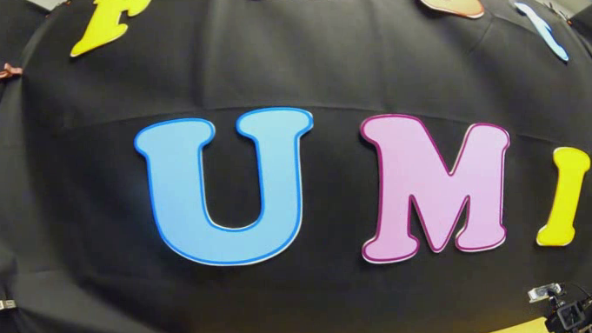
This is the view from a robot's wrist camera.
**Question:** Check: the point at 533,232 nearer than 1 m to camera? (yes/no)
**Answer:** Yes

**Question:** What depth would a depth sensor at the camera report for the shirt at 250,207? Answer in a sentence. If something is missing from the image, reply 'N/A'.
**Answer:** N/A

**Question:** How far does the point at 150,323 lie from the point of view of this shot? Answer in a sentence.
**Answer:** The distance from the camera to the point at 150,323 is 0.504 m.

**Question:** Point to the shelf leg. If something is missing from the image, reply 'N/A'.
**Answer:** N/A

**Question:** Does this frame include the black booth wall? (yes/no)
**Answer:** Yes

